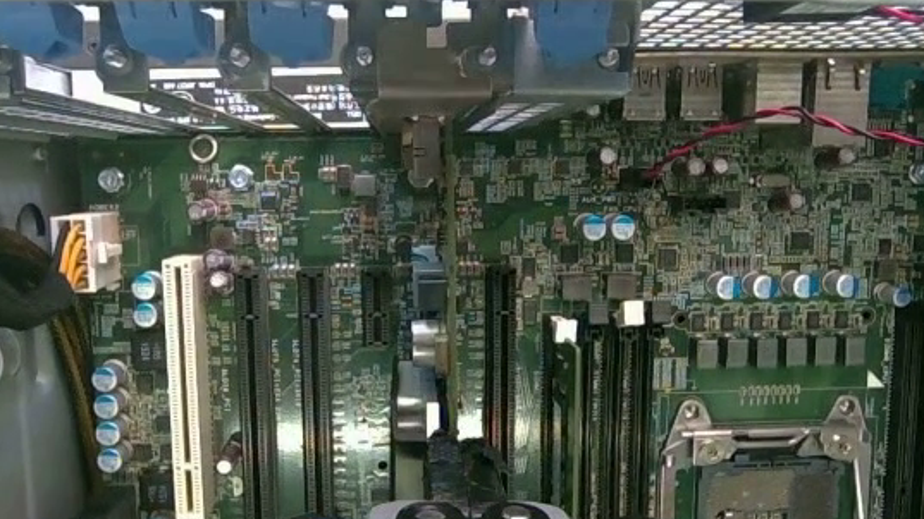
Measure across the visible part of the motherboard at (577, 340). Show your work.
True size: about 27.5 cm
Opposite edges: (93, 321), (894, 354)
Size in the image = sqrt((894 - 93)^2 + (354 - 321)^2) = 802 px
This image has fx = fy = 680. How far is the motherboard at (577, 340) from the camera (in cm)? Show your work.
Depth = focal length * true size / size in the image = 680 * 27.5 / 802 = 23.3 cm
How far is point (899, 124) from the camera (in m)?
0.228
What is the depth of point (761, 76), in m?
0.196
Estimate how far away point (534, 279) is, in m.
0.226
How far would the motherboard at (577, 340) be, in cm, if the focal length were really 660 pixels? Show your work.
Depth = focal length * true size / size in the image = 660 * 27.5 / 802 = 22.6 cm
